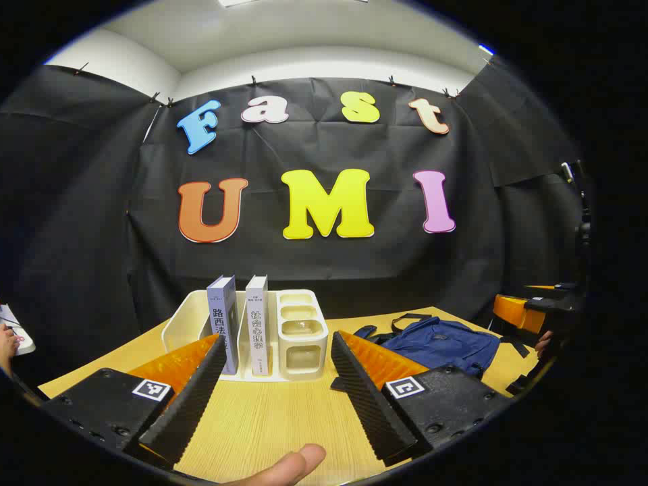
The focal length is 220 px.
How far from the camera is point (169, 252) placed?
682mm

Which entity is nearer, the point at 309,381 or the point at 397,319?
the point at 309,381

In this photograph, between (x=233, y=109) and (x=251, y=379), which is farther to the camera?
(x=233, y=109)

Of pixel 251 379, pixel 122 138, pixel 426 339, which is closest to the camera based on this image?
pixel 251 379

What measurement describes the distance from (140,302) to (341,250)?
2.944 feet

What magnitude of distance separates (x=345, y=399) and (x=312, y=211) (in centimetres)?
68.3

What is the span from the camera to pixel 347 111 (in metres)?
0.827

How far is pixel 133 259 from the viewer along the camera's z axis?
0.632 m

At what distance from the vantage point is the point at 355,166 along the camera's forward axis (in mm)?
809

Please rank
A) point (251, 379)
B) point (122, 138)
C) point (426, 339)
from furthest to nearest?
point (122, 138)
point (426, 339)
point (251, 379)

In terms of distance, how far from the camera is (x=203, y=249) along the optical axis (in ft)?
2.348

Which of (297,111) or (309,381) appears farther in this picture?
(297,111)

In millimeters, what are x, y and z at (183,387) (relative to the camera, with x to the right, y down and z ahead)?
(-57, 74, 57)

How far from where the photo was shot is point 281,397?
0.293m

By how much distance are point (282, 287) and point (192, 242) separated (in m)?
0.401

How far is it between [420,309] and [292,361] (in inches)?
26.17

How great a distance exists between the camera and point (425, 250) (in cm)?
78.9

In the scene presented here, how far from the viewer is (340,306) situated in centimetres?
77.8

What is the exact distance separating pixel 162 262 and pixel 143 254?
0.378ft

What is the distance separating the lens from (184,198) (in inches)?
27.96

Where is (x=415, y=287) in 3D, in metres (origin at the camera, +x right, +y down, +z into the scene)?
(0.382, 0.202, 0.806)

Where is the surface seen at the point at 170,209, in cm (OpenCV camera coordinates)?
(-61.3, -16.1, 69.2)

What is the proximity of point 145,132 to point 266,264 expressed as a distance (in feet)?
3.278
